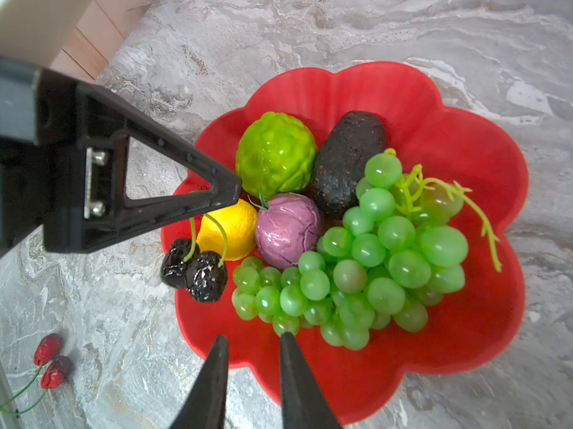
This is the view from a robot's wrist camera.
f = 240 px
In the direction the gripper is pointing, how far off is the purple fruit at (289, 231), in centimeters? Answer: Around 8.5 cm
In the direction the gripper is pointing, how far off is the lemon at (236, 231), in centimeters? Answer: Around 10.4 cm
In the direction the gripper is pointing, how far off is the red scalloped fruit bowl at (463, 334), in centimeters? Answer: Around 2.1 cm
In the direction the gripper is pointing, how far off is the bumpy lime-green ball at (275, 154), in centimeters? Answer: Around 11.7 cm
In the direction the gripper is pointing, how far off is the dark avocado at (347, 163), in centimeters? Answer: Around 10.3 cm
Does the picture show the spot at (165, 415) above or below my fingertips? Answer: Below
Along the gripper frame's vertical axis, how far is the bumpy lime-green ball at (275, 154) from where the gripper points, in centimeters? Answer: 4.1 cm up
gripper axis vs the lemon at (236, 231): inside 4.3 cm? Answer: Yes
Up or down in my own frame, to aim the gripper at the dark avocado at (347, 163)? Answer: Up
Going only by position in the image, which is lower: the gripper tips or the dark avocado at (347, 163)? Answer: The gripper tips
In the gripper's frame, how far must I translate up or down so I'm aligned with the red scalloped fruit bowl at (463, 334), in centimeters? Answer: 2.3 cm down
